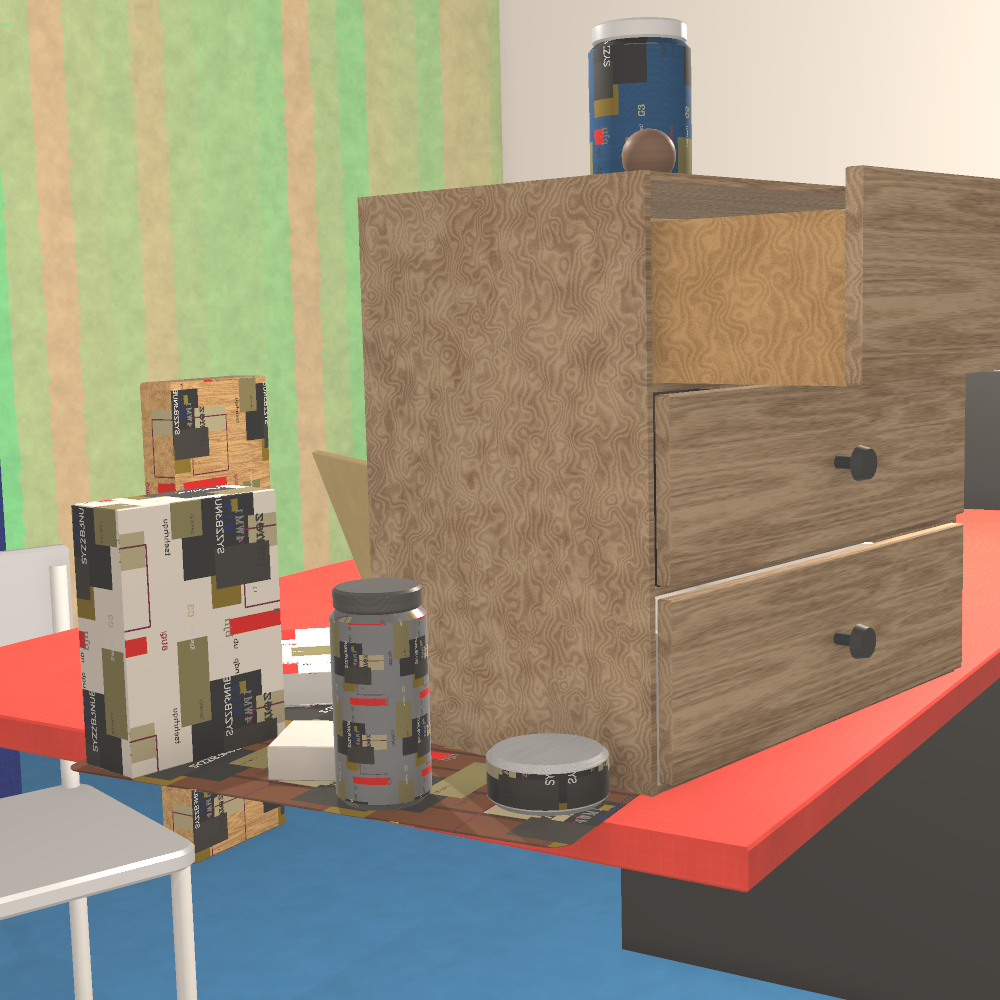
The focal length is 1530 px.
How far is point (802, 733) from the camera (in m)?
1.20
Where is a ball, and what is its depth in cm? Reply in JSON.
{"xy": [649, 152], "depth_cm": 110.4}
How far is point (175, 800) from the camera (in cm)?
339.0
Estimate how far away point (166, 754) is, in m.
1.15
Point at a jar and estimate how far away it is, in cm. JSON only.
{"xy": [639, 88], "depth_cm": 117.8}
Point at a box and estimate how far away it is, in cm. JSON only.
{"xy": [178, 626], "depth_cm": 115.1}
